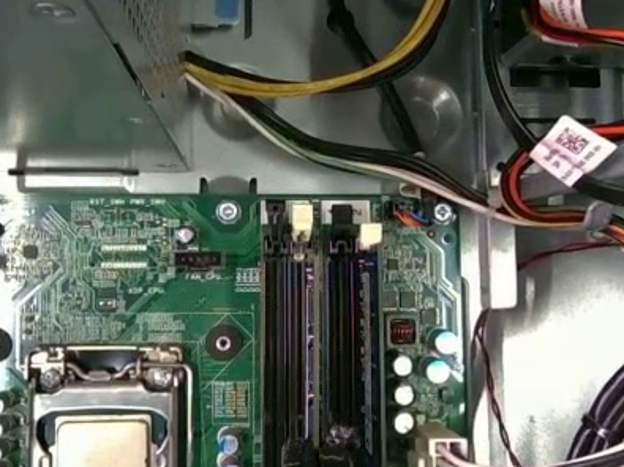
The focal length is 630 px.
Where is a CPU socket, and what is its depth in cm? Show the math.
Location: (111, 406)
Opposite edges: (32, 452), (190, 449)
Span in the image = √((190 - 32)² + (452 - 449)²) = 158 px
Physical span ≈ 4.9 cm
Distance from the camera = focal length × physical span / span in the image = 630 × 4.9 / 158 = 19.5 cm
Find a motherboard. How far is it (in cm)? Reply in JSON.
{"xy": [22, 374], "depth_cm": 20.1}
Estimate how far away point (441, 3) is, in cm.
16.2
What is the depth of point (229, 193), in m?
0.220
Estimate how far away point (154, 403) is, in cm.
19.9
